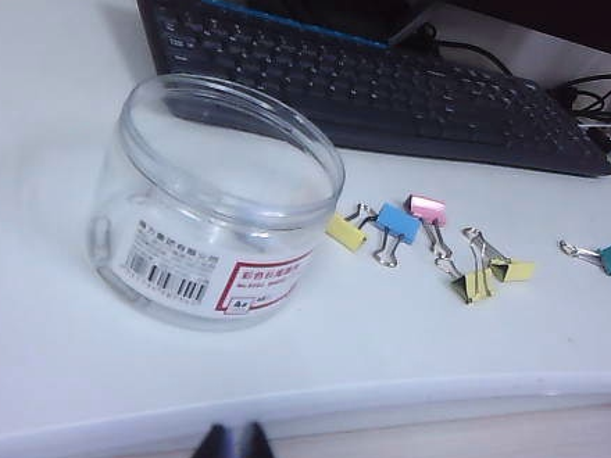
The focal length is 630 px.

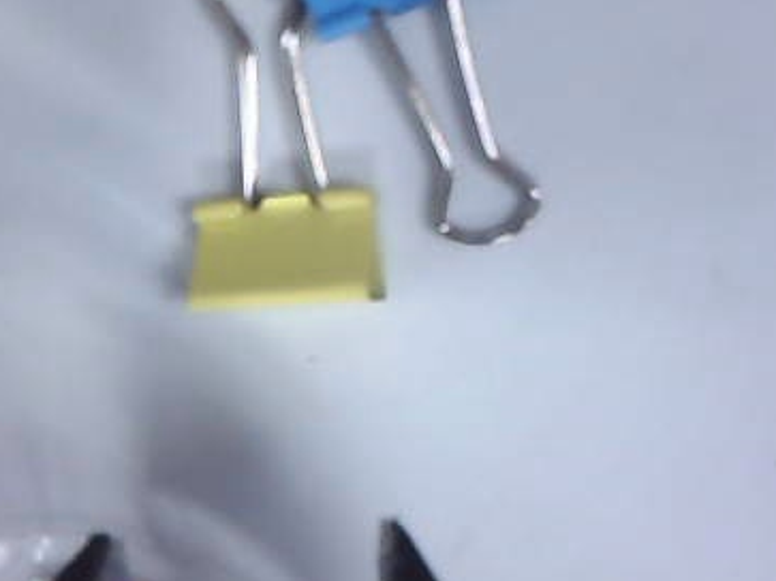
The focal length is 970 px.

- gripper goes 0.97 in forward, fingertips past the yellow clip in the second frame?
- no
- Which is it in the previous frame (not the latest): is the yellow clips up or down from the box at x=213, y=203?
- down
